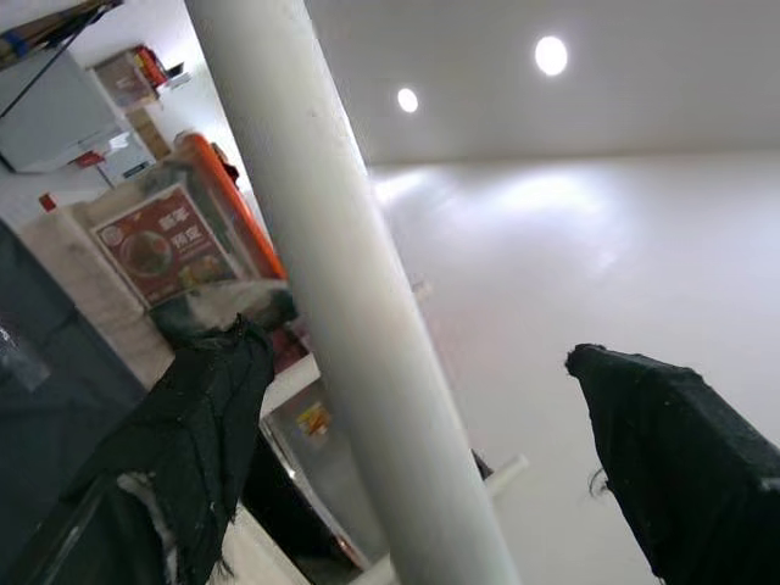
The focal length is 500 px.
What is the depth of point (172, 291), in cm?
99.5
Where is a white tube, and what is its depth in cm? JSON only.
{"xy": [385, 383], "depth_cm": 8.4}
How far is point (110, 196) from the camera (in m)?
0.958
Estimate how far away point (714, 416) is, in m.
0.070
